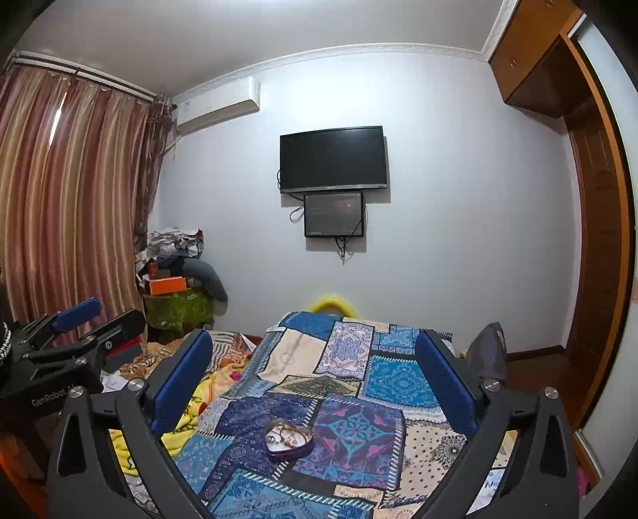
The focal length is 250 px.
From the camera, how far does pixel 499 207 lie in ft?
4.25

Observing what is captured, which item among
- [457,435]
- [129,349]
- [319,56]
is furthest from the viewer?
[319,56]

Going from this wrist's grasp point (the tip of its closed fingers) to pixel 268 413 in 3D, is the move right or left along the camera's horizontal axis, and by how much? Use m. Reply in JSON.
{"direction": "left", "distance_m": 0.099}

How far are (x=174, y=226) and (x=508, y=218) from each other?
2.73 m

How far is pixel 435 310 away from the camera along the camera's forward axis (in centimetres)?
151.1

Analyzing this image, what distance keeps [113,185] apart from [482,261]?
2808 mm

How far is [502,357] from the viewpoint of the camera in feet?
3.77

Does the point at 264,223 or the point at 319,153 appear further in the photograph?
the point at 264,223

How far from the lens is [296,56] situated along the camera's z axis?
1.52 metres

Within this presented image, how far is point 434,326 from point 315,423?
1375 mm

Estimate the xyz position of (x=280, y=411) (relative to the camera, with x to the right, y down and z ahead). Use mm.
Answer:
(-70, 335, 487)

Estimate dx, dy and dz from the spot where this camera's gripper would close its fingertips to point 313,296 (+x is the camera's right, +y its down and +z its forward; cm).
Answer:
(1.3, 19.1, 161.3)

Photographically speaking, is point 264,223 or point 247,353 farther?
point 264,223

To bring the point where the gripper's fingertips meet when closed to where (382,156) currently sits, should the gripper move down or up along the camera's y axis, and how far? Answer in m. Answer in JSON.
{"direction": "up", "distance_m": 0.726}

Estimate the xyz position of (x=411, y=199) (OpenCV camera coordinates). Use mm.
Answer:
(651, -424, 1474)

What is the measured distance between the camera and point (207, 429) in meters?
0.45

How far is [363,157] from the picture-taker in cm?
145.9

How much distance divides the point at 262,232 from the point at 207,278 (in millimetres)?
539

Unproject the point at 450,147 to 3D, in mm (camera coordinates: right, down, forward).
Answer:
(946, -795, 1345)

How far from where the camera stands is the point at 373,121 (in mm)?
1468

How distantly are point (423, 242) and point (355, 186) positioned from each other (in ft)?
1.89

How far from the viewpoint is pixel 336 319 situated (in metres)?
1.03

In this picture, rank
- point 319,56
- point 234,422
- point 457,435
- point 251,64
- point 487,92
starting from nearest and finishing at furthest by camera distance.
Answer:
point 457,435 < point 234,422 < point 487,92 < point 319,56 < point 251,64

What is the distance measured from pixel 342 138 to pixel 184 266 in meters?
1.42

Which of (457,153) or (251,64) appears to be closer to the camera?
(457,153)

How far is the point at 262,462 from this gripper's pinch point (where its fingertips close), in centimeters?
39.7

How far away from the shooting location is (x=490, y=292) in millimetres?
1380
